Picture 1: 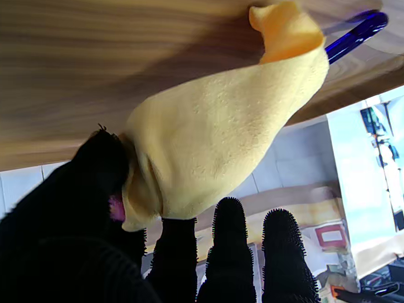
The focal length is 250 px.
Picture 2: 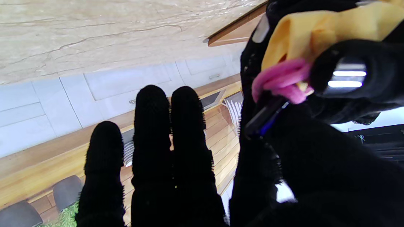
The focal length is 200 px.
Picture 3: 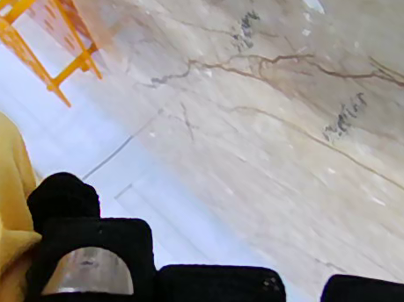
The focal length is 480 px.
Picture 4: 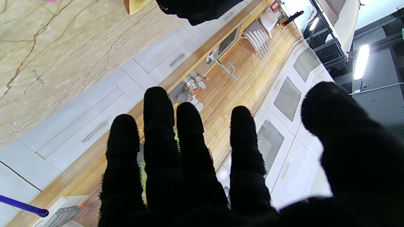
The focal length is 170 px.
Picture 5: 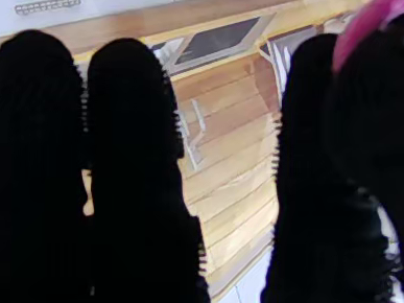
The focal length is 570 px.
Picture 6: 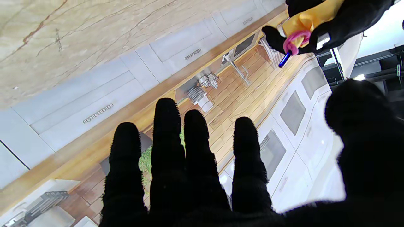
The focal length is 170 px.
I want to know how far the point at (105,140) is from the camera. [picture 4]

47.7 cm

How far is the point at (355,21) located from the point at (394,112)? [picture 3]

3.6 cm

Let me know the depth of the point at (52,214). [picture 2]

34.5 cm

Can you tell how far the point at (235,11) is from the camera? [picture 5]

78.2 cm

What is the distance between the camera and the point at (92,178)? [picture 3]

61.3 cm

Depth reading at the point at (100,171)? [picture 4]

45.9 cm

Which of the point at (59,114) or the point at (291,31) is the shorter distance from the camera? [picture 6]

the point at (291,31)

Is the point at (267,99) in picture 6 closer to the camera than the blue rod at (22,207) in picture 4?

no

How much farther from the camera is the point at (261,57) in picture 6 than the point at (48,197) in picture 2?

41.3 cm

